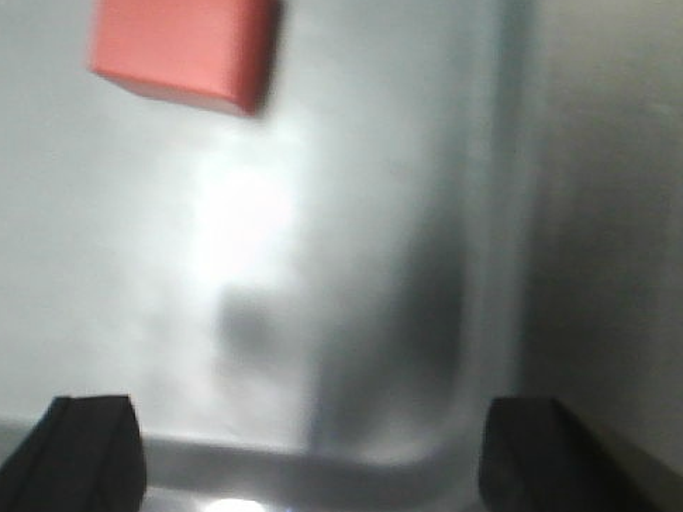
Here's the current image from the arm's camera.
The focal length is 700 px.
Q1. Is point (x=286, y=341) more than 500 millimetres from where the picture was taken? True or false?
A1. false

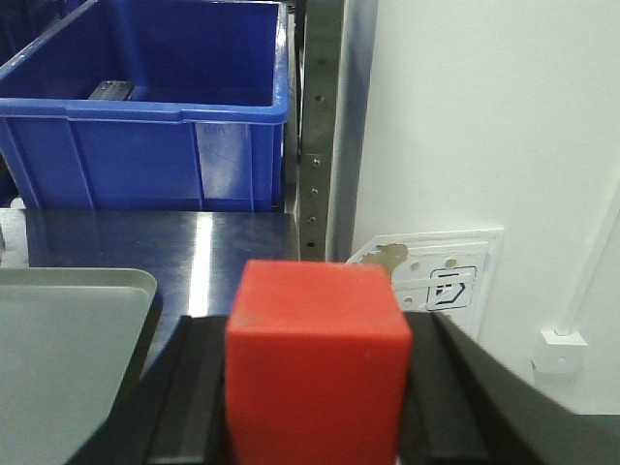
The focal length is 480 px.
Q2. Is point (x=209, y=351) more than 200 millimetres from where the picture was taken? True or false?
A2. false

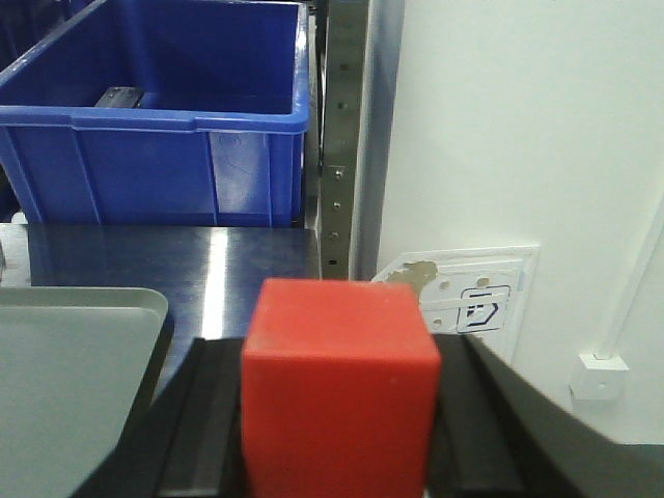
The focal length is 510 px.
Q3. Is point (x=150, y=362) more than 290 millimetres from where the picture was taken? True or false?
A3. true

